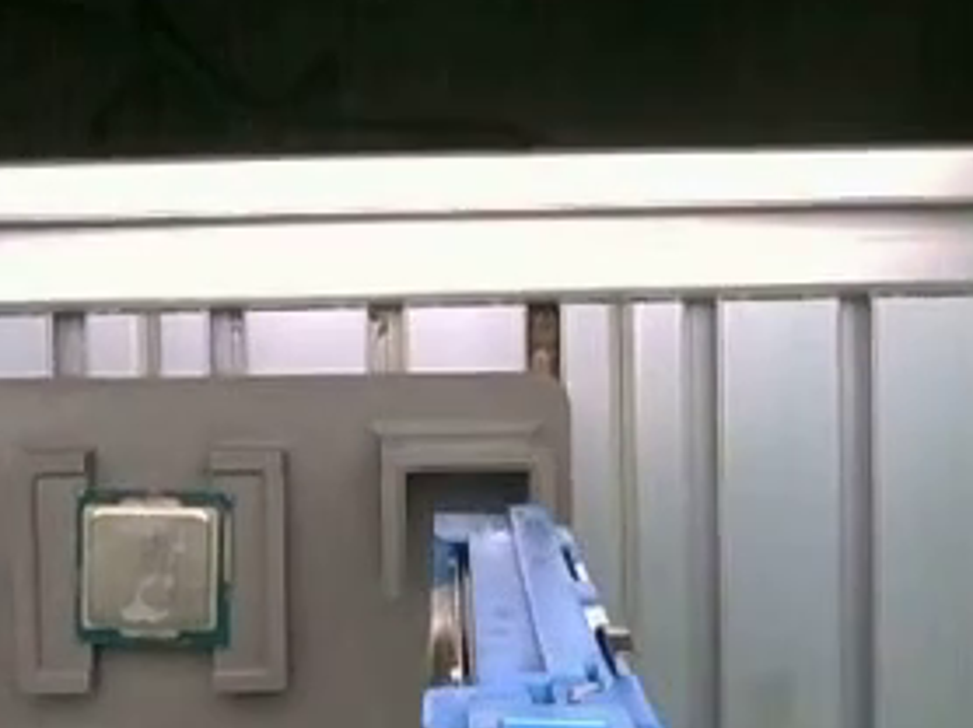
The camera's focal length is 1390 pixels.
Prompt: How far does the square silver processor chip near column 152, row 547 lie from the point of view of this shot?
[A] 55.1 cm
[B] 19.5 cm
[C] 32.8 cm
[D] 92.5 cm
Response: C

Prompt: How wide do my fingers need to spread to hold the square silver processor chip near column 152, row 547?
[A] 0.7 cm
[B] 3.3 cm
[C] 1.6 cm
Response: B

